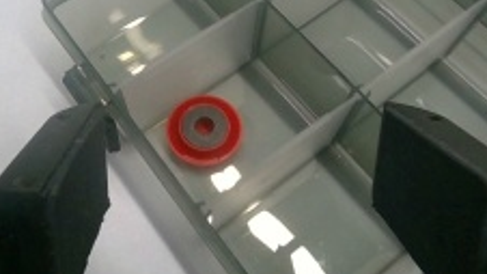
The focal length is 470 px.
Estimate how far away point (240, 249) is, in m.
0.17
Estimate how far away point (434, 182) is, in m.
0.08
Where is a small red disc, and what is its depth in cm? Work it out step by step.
Location: (203, 124)
Opposite edges: (167, 130), (240, 130)
Size in pixels = 240 - 167 = 73 px
Physical size ~ 2.8 cm
Depth = focal length * physical size / size in pixels = 470 * 2.8 / 73 = 18.0 cm
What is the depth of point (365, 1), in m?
0.21
